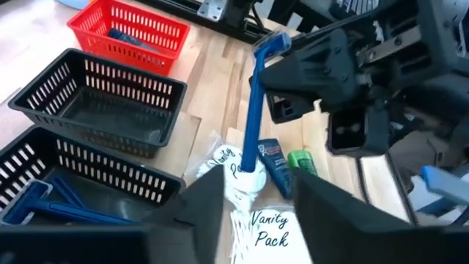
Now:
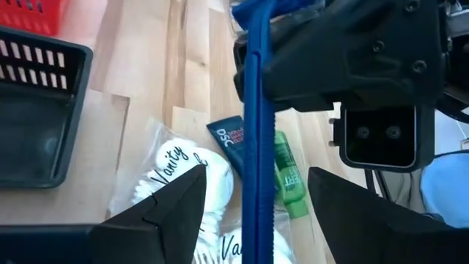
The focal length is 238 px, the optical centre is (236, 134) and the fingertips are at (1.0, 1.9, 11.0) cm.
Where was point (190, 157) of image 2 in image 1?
[236, 155]
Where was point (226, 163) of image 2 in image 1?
[262, 165]
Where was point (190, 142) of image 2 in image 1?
[238, 148]
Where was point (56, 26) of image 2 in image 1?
[168, 73]
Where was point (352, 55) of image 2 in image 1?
[308, 72]
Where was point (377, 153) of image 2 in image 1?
[348, 141]
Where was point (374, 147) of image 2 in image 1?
[346, 138]
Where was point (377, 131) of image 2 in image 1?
[347, 127]
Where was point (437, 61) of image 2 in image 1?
[352, 76]
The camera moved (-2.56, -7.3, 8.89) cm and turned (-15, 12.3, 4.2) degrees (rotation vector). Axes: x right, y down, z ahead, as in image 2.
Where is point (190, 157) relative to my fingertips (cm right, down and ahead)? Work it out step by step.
Match in image 1: (236, 155)
Lens distortion: small
With the camera's turn undone = (236, 155) rotated by (15, -12.3, -4.2) degrees = (183, 94)
Parallax in y = 94 - 157 = -63 px
Pixels from centre = 94 - 134 = -40 px
Depth = (focal length * move down - pixels from centre * move ahead) / parallax = (238 * (-7.3) - (-40) * 8.89) / (-63) = (-1737.4 - (-355.6)) / (-63) = -1381.8 / (-63) = 21.9 cm
Right of the camera = (x - centre x) * depth / focal length = (190 - 236) * 21.9 / 238 = -4.2 cm
Down from the camera = (y - centre y) * depth / focal length = (157 - 134) * 21.9 / 238 = 2.1 cm
Offset = (right, down, depth) - fingertips = (-4.2, 2.1, 21.9) - (1.0, 1.9, 11.0) = (-5.2, 0.2, 10.9) cm
Between the fingers? no
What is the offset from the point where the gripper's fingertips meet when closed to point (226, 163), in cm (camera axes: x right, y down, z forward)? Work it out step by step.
Match in image 1: (262, 165)
Lens distortion: small
With the camera's turn undone = (262, 165) rotated by (15, -12.3, -4.2) degrees = (210, 102)
Parallax in y = 102 - 163 = -61 px
Pixels from centre = 102 - 134 = -32 px
Depth = (focal length * move down - pixels from centre * move ahead) / parallax = (238 * (-7.3) - (-32) * 8.89) / (-61) = (-1737.4 - (-284.48)) / (-61) = -1452.92 / (-61) = 23.8 cm
Right of the camera = (x - centre x) * depth / focal length = (226 - 236) * 23.8 / 238 = -1.0 cm
Down from the camera = (y - centre y) * depth / focal length = (163 - 134) * 23.8 / 238 = 2.9 cm
Offset = (right, down, depth) - fingertips = (-1.0, 2.9, 23.8) - (1.0, 1.9, 11.0) = (-2.0, 1.0, 12.8) cm
Between the fingers? no
